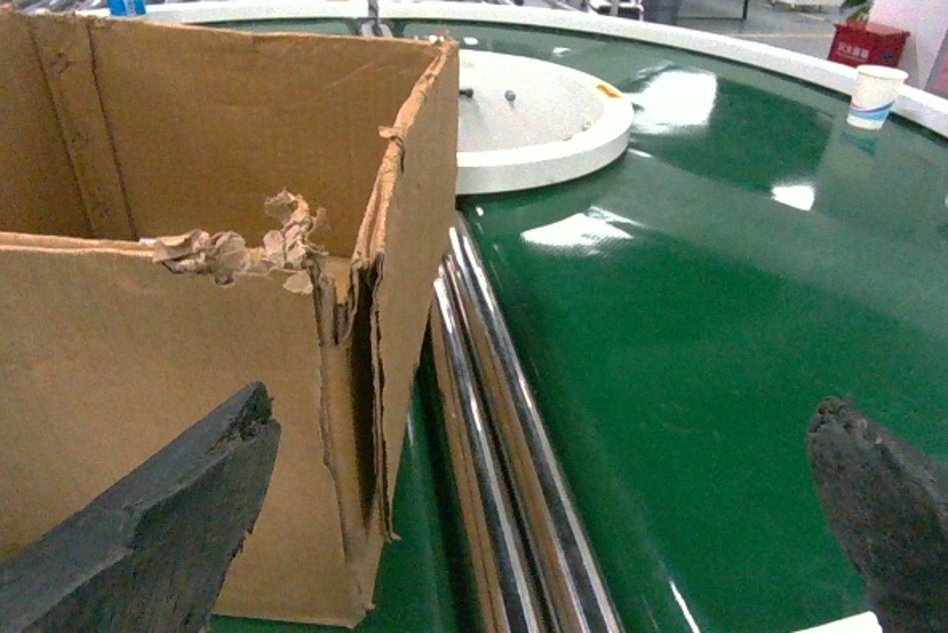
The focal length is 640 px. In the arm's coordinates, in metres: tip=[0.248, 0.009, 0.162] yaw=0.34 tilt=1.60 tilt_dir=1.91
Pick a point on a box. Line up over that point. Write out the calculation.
Box: pixel (168, 265)
Going straight down, the gripper lands: below the picture
Offset right in the picture: about -0.098 m
Offset up in the picture: about 0.076 m
Picture right, in the arm's axes = (cos(yaw), sin(yaw)) = (cos(0.34), sin(0.34)) = (0.943, 0.333)
Picture up, in the arm's axes = (-sin(yaw), cos(yaw)) = (-0.333, 0.943)
Move = offset right * picture right + offset up * picture up = -0.098 * (0.943, 0.333) + 0.076 * (-0.333, 0.943) = (-0.118, 0.039) m
New position = tip + move = (0.248, 0.009) + (-0.118, 0.039) = (0.130, 0.048) m
Distance to move = sqrt((-0.118)^2 + 0.039^2) = 0.124 m
Lined up to begin with (within 0.02 m)? 0.124 >= 0.02, so no
